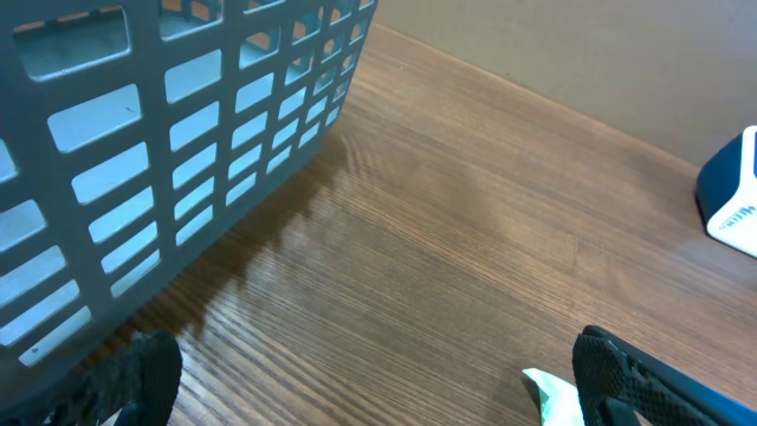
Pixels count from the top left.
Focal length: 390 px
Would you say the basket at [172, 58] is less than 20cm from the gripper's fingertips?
Yep

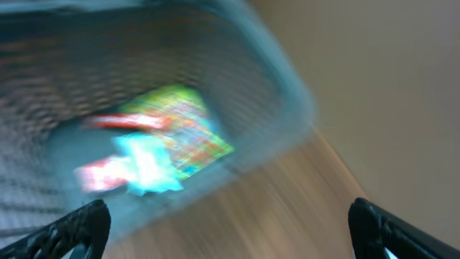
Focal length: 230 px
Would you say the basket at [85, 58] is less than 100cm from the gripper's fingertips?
Yep

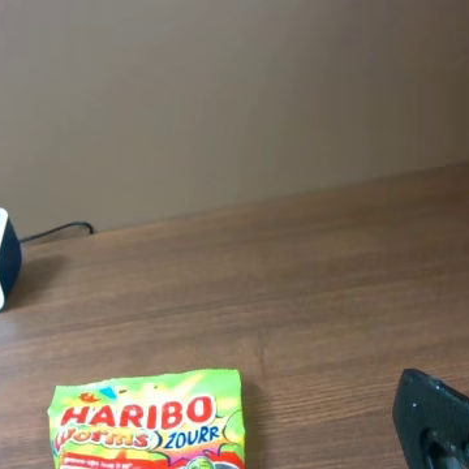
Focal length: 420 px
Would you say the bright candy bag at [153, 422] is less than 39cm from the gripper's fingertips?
Yep

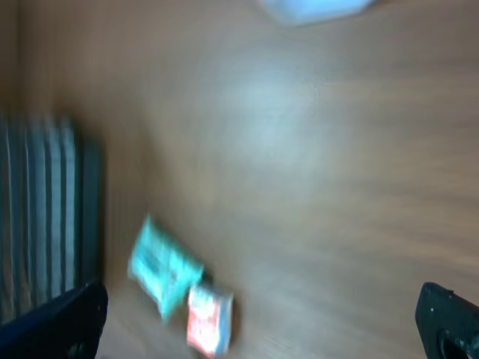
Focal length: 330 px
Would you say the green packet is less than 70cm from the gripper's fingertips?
Yep

